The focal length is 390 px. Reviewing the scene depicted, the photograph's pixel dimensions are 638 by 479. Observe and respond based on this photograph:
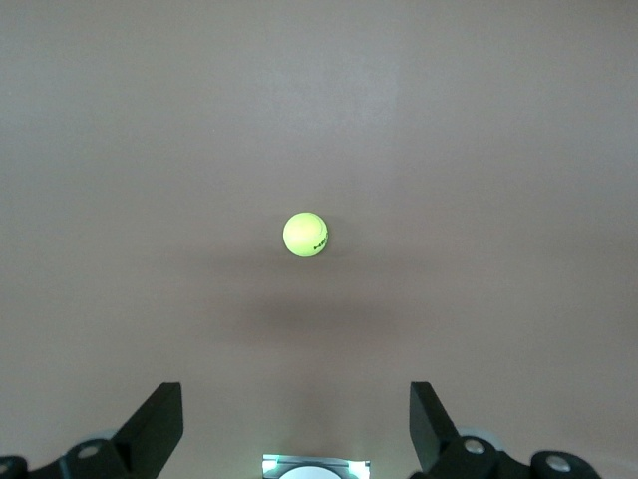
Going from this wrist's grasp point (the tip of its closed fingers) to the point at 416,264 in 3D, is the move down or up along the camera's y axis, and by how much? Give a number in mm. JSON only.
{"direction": "up", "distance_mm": 29}

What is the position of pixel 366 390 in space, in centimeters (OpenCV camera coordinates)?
(7.6, 25.3, 66.4)

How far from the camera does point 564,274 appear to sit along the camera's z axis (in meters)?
0.61

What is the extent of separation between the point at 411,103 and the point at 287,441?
0.60 meters

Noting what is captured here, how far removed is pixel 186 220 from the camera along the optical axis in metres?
0.61

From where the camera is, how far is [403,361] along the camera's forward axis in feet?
2.14

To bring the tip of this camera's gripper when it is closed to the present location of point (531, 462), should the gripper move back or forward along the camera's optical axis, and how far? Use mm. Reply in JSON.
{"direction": "back", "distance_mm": 63}

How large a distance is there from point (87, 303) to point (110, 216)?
159 mm

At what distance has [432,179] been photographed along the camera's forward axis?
1.926 feet

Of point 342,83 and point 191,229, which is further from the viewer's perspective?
point 191,229

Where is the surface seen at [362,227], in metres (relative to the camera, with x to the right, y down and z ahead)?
(0.063, -0.026, 0.605)

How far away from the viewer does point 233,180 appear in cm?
59.4

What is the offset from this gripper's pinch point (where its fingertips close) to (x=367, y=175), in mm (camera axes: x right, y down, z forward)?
(79, -167, 424)

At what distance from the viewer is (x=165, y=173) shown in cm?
59.4

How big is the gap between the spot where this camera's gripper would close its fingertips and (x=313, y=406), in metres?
0.56

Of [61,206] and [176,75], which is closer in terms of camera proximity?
[176,75]

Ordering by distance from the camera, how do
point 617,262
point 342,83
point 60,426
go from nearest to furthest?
1. point 342,83
2. point 617,262
3. point 60,426

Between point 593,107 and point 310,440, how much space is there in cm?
70.3

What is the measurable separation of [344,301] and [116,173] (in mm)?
412

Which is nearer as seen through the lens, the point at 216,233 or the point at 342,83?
the point at 342,83

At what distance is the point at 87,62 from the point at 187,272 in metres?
0.34

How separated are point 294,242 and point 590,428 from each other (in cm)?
61.5

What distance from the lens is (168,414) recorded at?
0.14 metres

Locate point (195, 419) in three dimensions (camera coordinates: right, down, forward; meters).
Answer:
(-0.225, 0.313, 0.684)

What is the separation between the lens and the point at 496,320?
0.63 m

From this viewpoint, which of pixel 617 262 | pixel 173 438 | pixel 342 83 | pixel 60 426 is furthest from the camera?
pixel 60 426

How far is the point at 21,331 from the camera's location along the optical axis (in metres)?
0.66
